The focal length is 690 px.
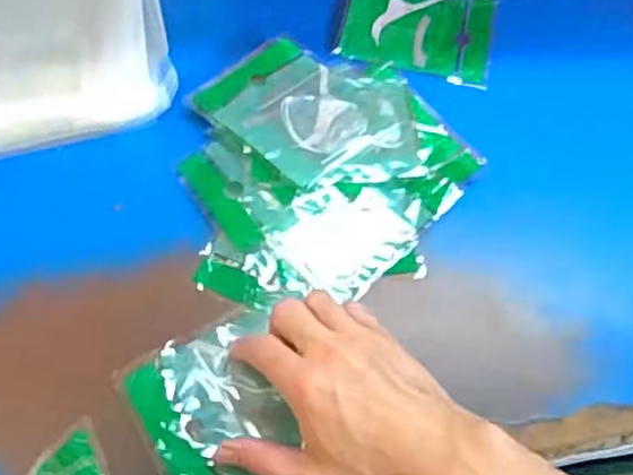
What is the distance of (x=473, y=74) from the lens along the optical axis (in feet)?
1.98

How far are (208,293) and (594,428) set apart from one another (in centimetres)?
28.0

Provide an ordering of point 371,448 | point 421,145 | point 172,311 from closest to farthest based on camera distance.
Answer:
point 371,448, point 172,311, point 421,145

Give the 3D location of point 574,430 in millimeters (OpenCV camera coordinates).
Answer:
(172, 129, 452)

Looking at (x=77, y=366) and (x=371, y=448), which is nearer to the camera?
(x=371, y=448)

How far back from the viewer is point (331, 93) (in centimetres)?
55.6

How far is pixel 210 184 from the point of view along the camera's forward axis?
52.2 centimetres

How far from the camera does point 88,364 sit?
471 millimetres

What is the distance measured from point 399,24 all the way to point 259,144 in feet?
0.67

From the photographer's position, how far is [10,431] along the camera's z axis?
1.468 ft

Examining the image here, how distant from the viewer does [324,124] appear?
0.54 metres

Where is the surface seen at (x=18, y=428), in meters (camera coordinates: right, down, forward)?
(-0.193, 0.123, 0.449)

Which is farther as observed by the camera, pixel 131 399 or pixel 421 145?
pixel 421 145

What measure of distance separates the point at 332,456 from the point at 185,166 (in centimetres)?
25.7

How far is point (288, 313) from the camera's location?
0.42 metres

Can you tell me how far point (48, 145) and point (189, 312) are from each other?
17.5cm

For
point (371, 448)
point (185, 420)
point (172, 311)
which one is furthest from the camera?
point (172, 311)

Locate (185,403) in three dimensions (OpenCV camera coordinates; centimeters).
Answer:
(-8.3, 10.5, 43.8)

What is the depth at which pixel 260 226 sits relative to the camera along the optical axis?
503 millimetres

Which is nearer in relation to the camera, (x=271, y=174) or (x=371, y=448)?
(x=371, y=448)

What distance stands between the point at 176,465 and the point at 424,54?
1.319ft

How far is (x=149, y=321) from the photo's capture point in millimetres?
485

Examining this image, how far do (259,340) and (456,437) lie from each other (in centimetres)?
13.2
